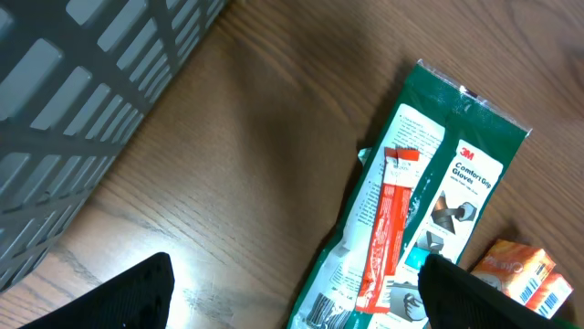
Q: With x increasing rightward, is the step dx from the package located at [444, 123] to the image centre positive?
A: no
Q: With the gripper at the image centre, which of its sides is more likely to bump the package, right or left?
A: right
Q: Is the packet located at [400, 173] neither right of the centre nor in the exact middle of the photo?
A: no
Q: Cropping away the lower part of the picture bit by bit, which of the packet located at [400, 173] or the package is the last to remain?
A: the package
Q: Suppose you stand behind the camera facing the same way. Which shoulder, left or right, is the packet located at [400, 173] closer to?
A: right
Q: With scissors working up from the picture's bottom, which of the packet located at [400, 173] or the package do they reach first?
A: the packet
